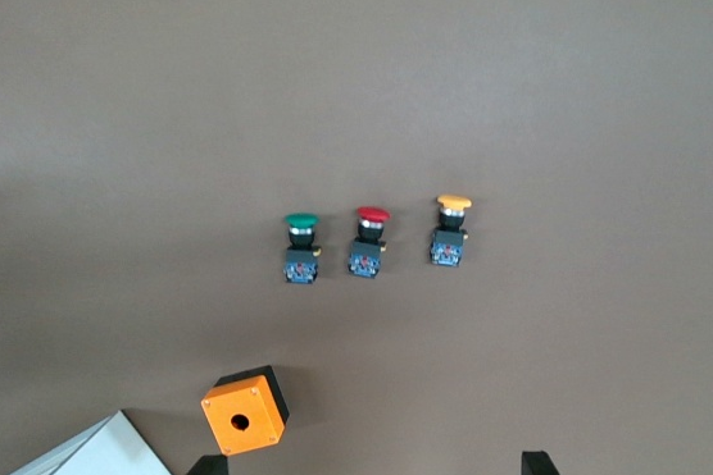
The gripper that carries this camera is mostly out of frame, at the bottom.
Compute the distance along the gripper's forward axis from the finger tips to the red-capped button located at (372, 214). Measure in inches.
16

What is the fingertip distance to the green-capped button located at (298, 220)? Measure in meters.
0.43

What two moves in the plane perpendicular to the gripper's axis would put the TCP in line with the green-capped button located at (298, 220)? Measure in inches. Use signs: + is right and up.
[-4, 3]

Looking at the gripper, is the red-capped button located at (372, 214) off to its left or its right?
left

